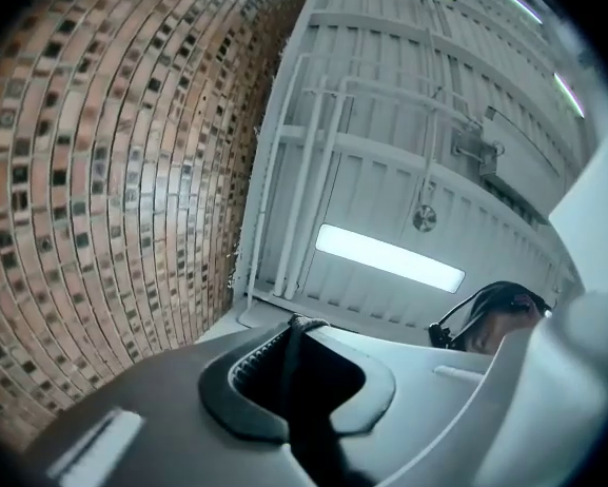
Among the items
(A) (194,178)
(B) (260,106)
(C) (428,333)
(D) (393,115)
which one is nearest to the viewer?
(A) (194,178)

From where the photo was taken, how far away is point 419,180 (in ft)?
4.155

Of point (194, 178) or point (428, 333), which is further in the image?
point (428, 333)

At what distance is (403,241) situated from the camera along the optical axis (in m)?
1.428

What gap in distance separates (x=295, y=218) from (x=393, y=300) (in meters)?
1.351

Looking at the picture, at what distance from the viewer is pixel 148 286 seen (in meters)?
0.487

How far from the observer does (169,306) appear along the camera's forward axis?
2.043ft

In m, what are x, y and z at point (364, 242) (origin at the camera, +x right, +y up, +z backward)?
(0.409, 0.004, -1.059)

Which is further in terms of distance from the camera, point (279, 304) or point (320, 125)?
point (279, 304)

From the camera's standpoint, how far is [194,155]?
566 millimetres

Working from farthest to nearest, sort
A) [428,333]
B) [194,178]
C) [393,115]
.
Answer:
[428,333], [393,115], [194,178]

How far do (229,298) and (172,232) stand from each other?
0.894m

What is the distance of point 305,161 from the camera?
116.0 centimetres

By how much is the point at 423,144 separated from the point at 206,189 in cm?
182.9

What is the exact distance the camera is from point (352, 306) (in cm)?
165.4

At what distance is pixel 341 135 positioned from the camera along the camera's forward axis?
3.765 ft

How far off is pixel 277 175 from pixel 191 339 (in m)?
1.594

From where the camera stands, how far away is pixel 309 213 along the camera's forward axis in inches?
48.79

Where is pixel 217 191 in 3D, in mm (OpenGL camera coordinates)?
(-483, 299, -799)

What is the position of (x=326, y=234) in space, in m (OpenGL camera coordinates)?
(0.153, 0.062, -1.094)

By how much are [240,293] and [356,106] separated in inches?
85.89

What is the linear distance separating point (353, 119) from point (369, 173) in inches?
21.31

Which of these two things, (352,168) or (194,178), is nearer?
(194,178)
